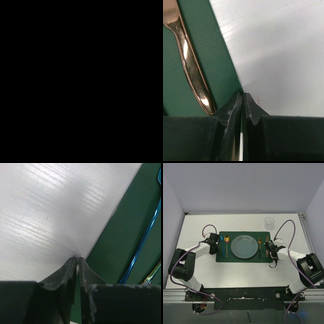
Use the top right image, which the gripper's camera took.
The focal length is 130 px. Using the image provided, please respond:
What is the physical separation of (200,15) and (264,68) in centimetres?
8.4

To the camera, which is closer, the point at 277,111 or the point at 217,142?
the point at 217,142

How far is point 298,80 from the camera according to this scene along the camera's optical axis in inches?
5.87

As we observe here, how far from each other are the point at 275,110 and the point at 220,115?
0.306ft

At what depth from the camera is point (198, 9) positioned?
0.124 metres

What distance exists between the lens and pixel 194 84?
0.137m

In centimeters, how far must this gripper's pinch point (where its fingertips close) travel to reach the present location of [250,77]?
2.3

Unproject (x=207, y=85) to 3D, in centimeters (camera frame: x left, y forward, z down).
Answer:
(3.9, 14.2, 0.6)

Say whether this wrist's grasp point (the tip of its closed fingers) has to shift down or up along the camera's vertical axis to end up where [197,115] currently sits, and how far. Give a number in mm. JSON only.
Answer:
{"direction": "down", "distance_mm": 22}

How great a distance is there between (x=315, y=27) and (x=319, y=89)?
0.230 feet

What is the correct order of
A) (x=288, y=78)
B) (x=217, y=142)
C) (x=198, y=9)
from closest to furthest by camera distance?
(x=217, y=142) → (x=198, y=9) → (x=288, y=78)

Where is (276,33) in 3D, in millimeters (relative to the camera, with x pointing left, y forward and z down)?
(-35, 135, -48)

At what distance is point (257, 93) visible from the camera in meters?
0.151

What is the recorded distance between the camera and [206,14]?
0.126m

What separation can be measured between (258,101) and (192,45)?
92 millimetres

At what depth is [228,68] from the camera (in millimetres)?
140

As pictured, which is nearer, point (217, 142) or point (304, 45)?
point (217, 142)

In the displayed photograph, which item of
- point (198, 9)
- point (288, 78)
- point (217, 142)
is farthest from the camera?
point (288, 78)

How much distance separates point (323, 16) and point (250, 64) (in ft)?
0.294

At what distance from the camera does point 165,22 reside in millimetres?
123

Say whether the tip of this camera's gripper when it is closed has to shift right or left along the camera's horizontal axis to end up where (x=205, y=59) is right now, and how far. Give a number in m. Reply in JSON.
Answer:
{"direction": "left", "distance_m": 0.038}

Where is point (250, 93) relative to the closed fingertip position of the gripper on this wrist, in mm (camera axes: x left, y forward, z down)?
(-10, 0, -3)

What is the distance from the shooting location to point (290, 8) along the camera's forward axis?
0.424 ft

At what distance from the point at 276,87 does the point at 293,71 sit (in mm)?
25

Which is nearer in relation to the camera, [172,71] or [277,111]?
[172,71]

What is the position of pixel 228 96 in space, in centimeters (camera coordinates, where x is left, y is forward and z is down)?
(1.6, 14.7, 1.8)

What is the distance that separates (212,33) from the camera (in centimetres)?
13.1
